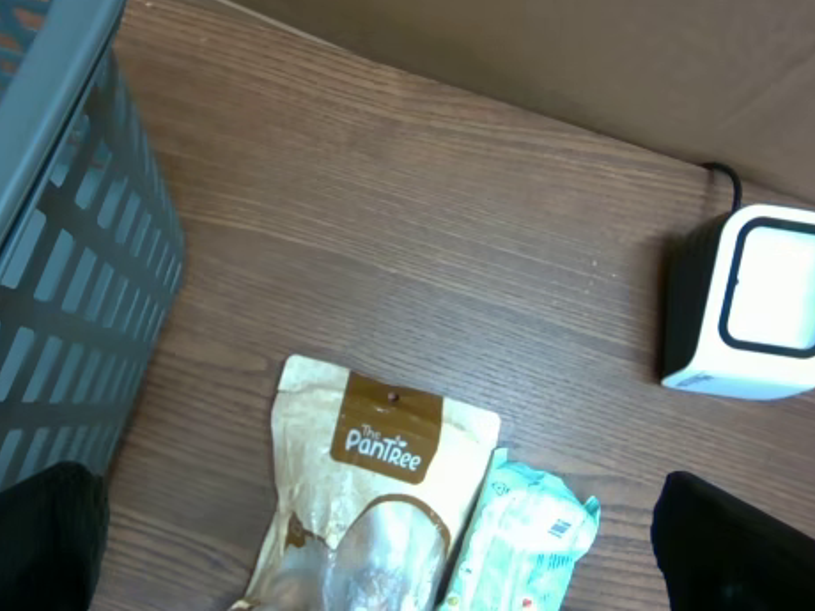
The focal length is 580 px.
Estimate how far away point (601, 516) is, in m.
0.398
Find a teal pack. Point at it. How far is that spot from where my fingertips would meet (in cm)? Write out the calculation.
Where the fingertips would meet: at (369, 497), depth ≈ 9.5 cm
Teal pack: at (534, 528), depth ≈ 37.3 cm
Forward = object depth - fingertip depth = 37.3 - 9.5 = 27.8 cm
Right of the fingertips ≈ 10.4 cm
Down from the fingertips ≈ 11.9 cm
Total distance = √(forward² + right² + down²) = √(27.8² + 10.4² + 11.9²) = 32.0 cm
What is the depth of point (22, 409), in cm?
22.2
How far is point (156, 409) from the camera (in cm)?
39.6
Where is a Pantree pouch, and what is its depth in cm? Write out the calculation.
Pixel: (383, 445)
Edges: (276, 484), (458, 533)
Apparent size = √((458 - 276)² + (533 - 484)²) = 188 px
True size ≈ 12.2 cm
Depth = focal length · true size / apparent size = 580 · 12.2 / 188 = 37.6 cm
